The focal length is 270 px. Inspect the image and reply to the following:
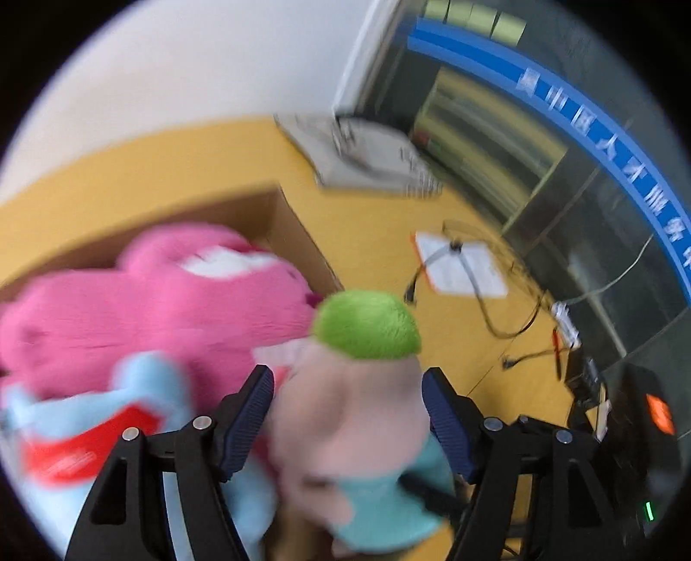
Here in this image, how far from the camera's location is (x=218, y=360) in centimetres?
13.4

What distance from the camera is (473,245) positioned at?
481mm

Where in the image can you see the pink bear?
(151, 293)

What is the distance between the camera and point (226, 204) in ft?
0.787

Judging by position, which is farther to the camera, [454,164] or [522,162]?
[454,164]

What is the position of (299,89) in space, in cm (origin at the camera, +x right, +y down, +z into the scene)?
(-13.0, -59.0, 57.1)

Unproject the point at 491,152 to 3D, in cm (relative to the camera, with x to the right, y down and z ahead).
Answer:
(36.8, -37.0, 52.4)

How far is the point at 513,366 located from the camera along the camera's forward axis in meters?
0.343

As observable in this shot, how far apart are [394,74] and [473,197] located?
477mm

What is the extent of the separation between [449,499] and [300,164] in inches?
21.47

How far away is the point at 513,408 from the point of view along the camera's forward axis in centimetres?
29.9

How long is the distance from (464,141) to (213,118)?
0.661 metres

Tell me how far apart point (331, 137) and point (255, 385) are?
55.9 centimetres

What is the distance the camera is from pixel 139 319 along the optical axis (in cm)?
12.7

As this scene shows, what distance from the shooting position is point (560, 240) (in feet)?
1.539

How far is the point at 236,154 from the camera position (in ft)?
1.434

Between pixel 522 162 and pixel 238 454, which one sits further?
pixel 522 162

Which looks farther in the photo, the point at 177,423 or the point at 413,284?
the point at 413,284
